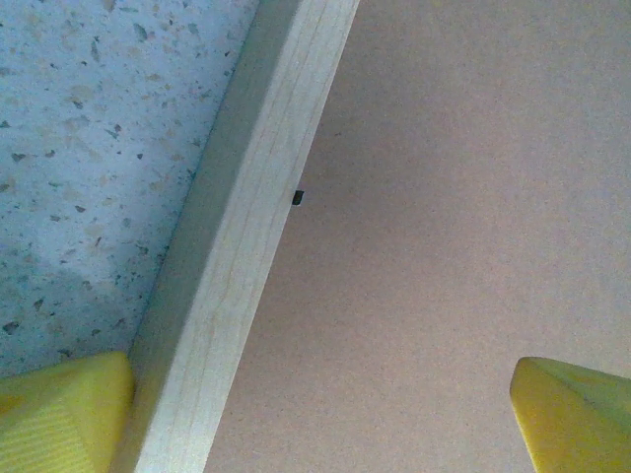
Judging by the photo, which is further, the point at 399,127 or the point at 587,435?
the point at 399,127

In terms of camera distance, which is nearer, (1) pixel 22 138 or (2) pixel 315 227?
(1) pixel 22 138

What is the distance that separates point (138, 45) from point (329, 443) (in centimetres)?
15.7

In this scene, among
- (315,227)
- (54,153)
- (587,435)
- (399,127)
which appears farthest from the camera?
(399,127)

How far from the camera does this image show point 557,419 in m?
0.08

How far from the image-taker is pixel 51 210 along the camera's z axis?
0.09m

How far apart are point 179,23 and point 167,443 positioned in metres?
0.11

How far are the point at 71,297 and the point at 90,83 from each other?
0.172 ft

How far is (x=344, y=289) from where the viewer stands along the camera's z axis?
159 millimetres

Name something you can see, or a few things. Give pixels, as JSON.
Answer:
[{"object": "board", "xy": [444, 247]}]

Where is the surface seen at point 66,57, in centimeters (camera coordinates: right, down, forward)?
(-5.8, -4.2, 8.9)

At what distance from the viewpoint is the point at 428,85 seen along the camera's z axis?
0.17m

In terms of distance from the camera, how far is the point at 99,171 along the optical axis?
9.5 cm

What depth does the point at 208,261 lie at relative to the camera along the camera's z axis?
0.09m

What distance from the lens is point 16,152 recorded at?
85mm

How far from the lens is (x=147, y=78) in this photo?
0.10m

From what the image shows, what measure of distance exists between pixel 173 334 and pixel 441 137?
0.15 metres

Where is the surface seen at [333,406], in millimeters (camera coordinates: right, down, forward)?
(8, 71, 159)
